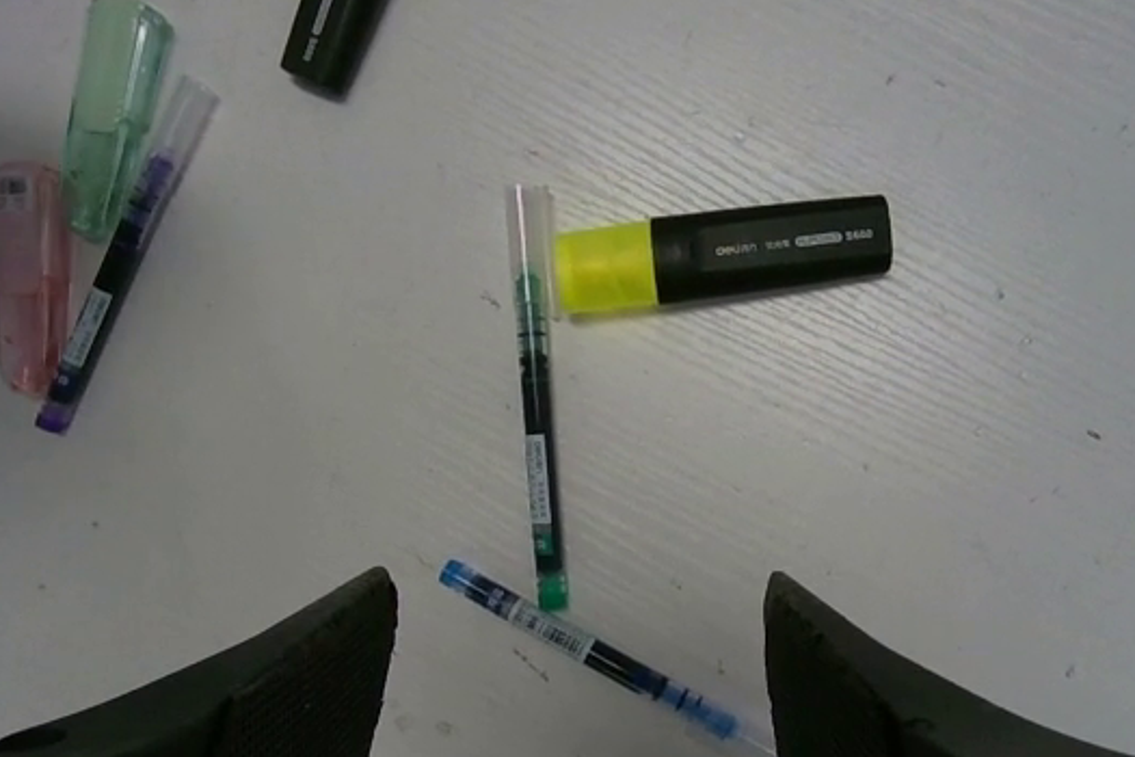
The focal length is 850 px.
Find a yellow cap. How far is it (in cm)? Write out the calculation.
Position in the image: (604, 267)
Opposite edges: (558, 274), (653, 264)
Span in pixels = sqrt((653 - 558)**2 + (274 - 264)**2) = 96 px
Real span ~ 3.1 cm
Distance from the camera = focal length * real span / span in pixels = 850 * 3.1 / 96 = 27.4 cm
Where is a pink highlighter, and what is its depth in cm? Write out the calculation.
Position in the image: (29, 213)
Opposite edges: (26, 162), (39, 397)
Span in pixels = sqrt((39 - 26)**2 + (397 - 162)**2) = 235 px
Real span ~ 8.6 cm
Distance from the camera = focal length * real span / span in pixels = 850 * 8.6 / 235 = 31.1 cm
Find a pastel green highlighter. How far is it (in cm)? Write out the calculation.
Position in the image: (128, 37)
Opposite edges: (73, 108), (148, 127)
Span in pixels = sqrt((148 - 73)**2 + (127 - 108)**2) = 77 px
Real span ~ 2.6 cm
Distance from the camera = focal length * real span / span in pixels = 850 * 2.6 / 77 = 28.7 cm
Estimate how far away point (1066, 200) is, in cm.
25.8
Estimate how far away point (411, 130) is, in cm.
29.3
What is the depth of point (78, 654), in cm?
32.7
